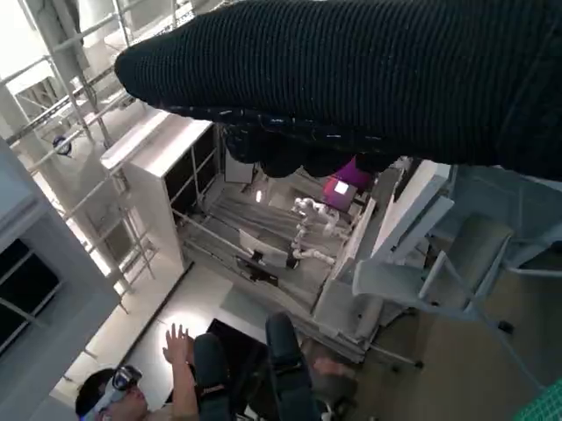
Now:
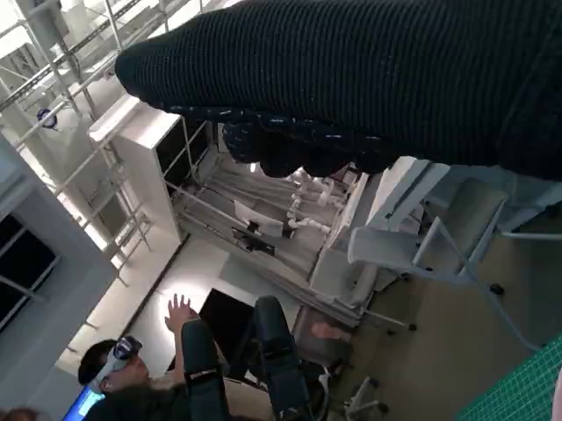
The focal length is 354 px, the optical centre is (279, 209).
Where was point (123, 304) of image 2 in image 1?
[123, 332]
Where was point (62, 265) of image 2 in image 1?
[65, 290]
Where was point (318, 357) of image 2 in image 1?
[320, 394]
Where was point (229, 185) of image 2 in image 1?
[235, 214]
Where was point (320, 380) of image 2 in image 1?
[323, 418]
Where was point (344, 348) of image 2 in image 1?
[348, 385]
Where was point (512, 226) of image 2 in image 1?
[519, 262]
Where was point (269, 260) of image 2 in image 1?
[272, 290]
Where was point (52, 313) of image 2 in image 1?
[51, 339]
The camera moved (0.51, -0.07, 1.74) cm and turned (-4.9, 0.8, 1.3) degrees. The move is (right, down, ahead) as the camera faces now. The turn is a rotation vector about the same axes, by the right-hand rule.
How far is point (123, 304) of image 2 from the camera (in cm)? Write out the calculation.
In image 1: (123, 332)
Lens distortion: small
Without the rotation = (123, 332) rotated by (4.9, -0.8, -1.3) degrees = (124, 303)
Parallax in x = 124 - 123 = 1 px, too small to triangulate
Estimated depth ≈ 432.1 cm
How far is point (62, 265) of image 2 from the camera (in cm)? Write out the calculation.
In image 1: (65, 290)
Lens distortion: small
Without the rotation = (65, 290) rotated by (4.9, -0.8, -1.3) degrees = (63, 264)
Parallax in x = 63 - 62 = 1 px, too small to triangulate
Estimated depth ≈ 320.0 cm
